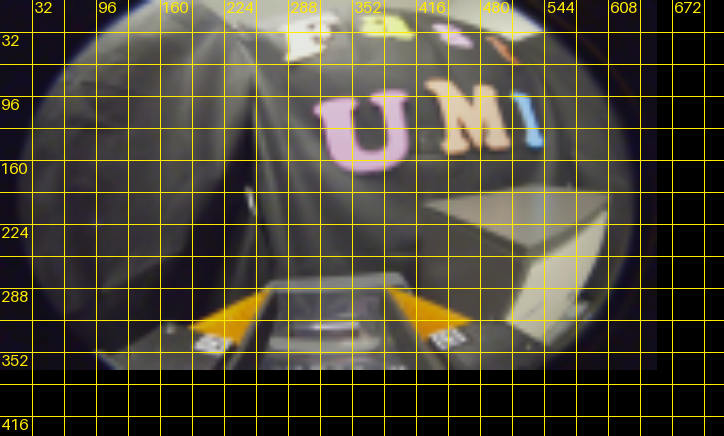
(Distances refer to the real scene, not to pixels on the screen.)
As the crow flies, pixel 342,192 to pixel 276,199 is 8.2 inches.
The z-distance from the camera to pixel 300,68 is 25.4 inches.
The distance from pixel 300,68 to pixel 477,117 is 25.4 inches.
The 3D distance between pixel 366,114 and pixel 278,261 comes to 23.6 inches.
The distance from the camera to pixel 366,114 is 24.7 inches.
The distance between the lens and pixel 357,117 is 25.0 inches.
